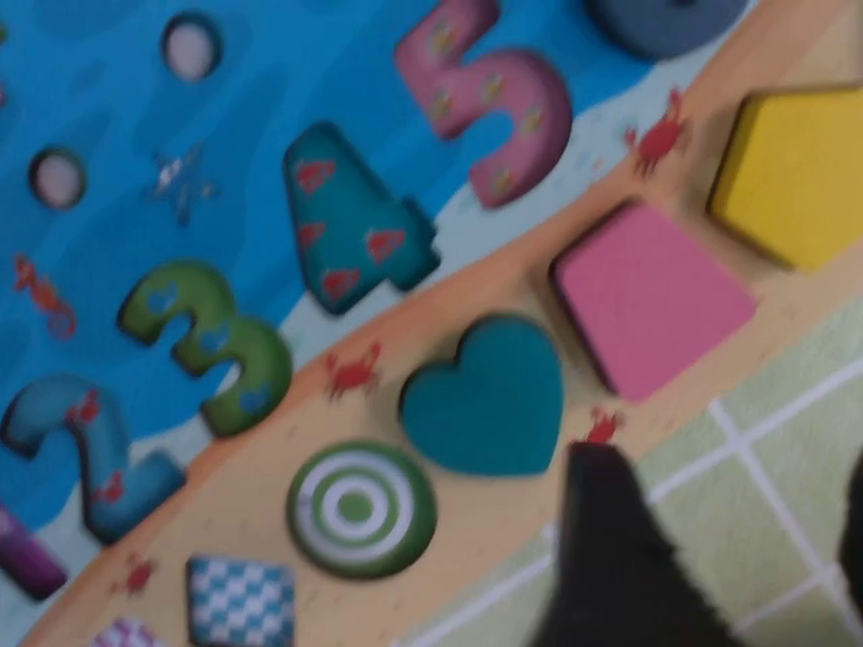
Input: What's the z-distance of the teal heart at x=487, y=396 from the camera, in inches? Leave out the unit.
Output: 7.1
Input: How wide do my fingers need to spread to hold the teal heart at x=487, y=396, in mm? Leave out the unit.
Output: 36
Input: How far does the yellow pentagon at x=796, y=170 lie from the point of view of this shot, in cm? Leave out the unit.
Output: 16.4
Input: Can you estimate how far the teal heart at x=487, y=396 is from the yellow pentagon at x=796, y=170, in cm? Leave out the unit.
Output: 7.8
